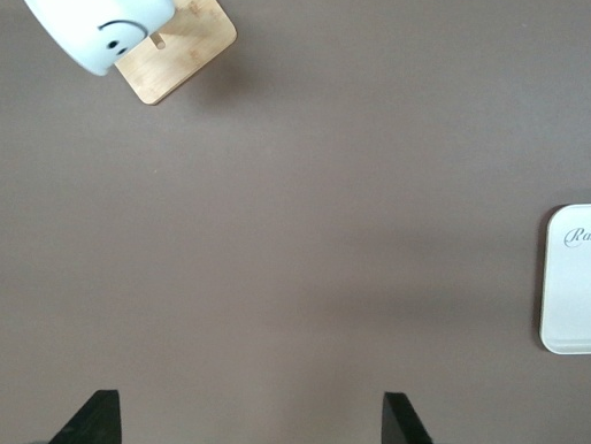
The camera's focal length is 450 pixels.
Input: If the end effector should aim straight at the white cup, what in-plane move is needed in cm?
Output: left 12.8 and up 22.2
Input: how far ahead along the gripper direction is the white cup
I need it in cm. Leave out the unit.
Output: 19.6
